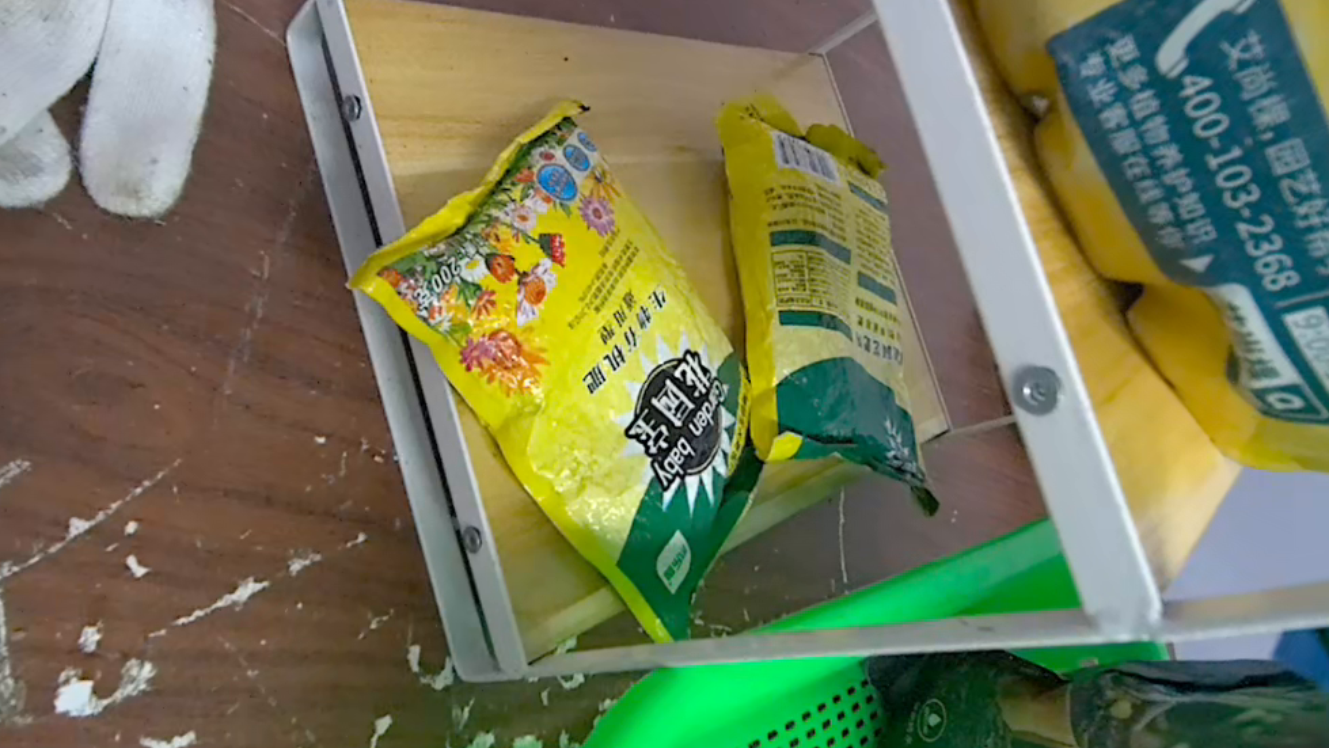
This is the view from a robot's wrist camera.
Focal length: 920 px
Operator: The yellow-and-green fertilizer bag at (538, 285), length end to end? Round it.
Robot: 13 centimetres
